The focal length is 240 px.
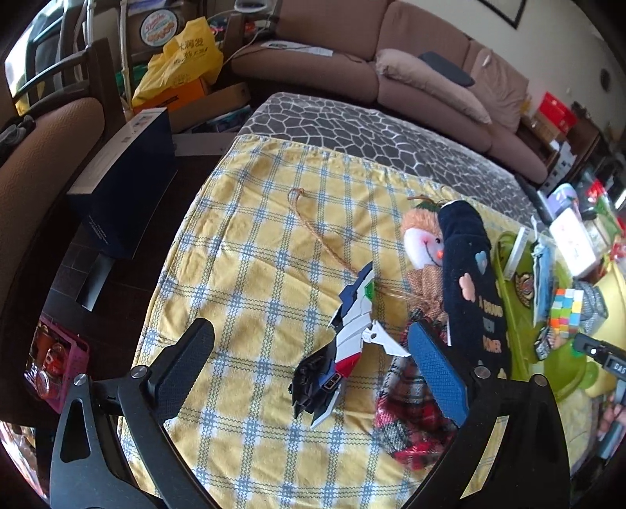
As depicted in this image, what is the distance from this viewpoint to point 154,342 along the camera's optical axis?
138 mm

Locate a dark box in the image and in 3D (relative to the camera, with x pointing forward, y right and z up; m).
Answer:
(121, 184), at (0.460, -0.485, 0.174)

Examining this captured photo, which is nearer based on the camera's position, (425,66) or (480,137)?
(425,66)

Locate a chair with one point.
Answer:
(39, 164)

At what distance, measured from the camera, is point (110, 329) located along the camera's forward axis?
45.0 cm

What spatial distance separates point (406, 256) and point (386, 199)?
8.1 centimetres

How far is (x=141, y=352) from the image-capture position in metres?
0.132

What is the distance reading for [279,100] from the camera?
0.393 m

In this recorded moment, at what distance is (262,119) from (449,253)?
334 mm

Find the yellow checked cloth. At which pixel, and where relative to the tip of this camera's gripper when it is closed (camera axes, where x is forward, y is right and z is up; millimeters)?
(250,250), offset (67, -50, 36)

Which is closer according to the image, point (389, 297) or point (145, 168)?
point (389, 297)

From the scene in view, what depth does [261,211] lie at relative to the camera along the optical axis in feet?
0.744

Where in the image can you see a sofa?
[405, 33]

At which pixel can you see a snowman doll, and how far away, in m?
(420, 250), 0.204 m

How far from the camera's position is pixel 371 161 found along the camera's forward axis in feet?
1.071

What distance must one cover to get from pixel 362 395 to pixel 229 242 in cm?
16.2

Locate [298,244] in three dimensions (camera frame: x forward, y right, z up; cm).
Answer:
(21.2, -1.1, 0.7)

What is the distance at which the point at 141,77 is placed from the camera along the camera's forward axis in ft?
1.977

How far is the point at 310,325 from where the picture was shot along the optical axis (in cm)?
17.6

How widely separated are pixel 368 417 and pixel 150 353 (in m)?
0.163

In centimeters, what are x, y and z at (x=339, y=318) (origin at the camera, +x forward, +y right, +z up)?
(16.8, 2.0, -4.7)

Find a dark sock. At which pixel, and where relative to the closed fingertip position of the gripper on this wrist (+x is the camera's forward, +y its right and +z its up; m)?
(469, 282), offset (0.011, 0.111, 0.014)
